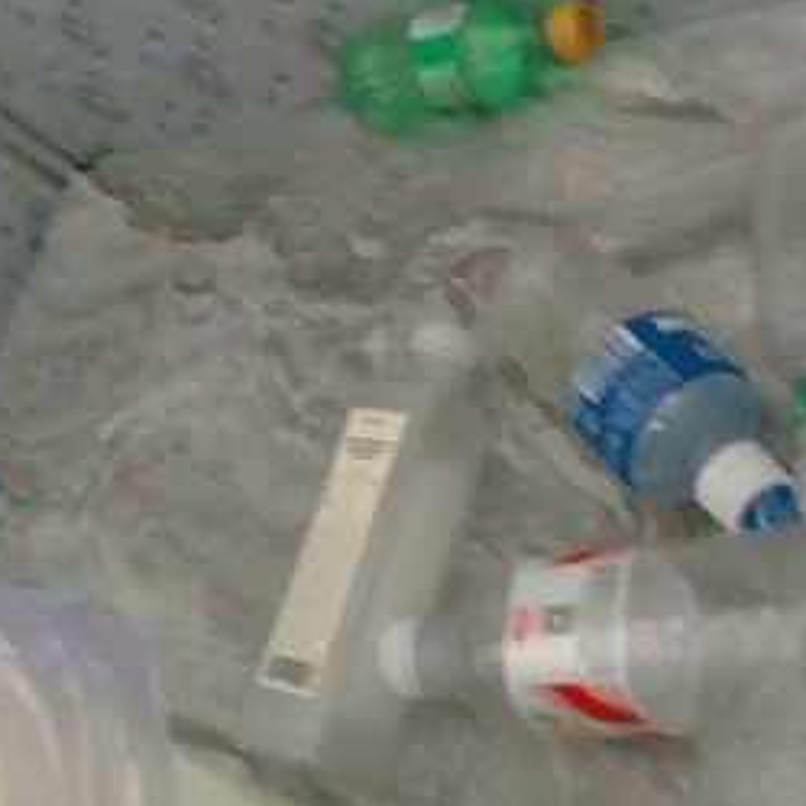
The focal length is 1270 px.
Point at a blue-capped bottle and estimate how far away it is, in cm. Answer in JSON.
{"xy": [645, 390], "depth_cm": 47.8}
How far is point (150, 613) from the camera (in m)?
0.673
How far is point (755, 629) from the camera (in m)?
0.421
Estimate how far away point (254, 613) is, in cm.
62.9
